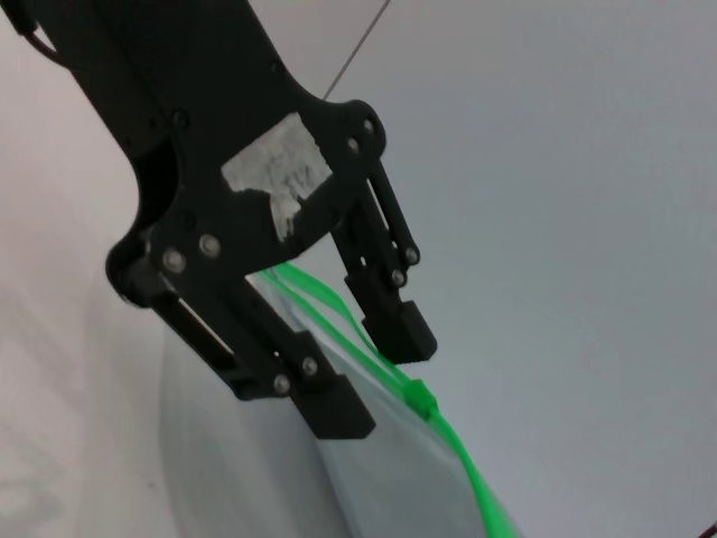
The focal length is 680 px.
### Estimate depth: the surface at (9, 152). (Unit: cm) Return JSON.
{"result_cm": 38.2}

### Estimate how far from the lens the surface at (221, 509) is. (Unit: cm) Return JSON.
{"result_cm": 33.8}

### Camera distance of the surface at (26, 351)? (Unit: cm) Return JSON.
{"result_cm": 31.4}

### Farther one, the surface at (444, 261) or the surface at (639, 28)? Return JSON.
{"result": "surface at (444, 261)"}

### Could you estimate how far the surface at (573, 50) is from the camera? (Unit: cm) Return JSON.
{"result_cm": 46.0}

